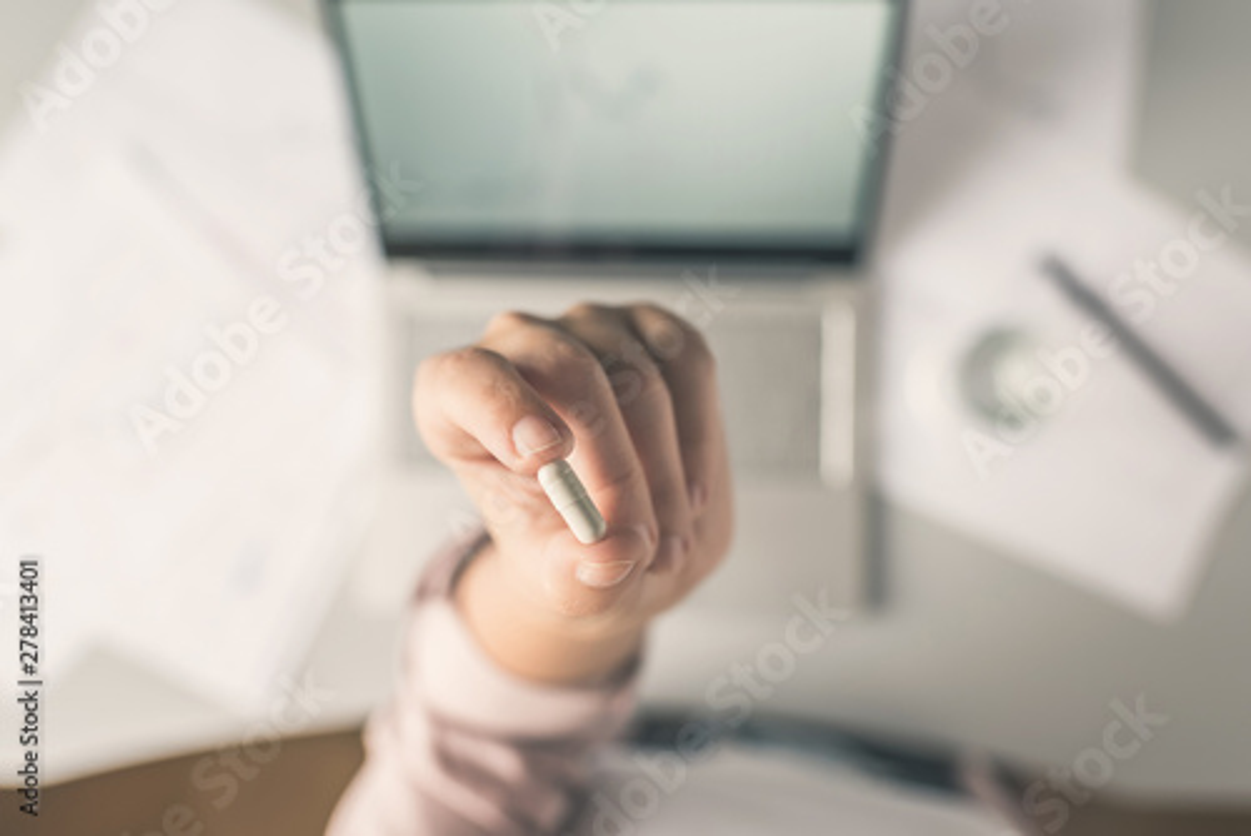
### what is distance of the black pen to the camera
around 611 mm

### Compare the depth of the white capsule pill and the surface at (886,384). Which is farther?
the surface at (886,384)

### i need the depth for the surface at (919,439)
around 622 mm

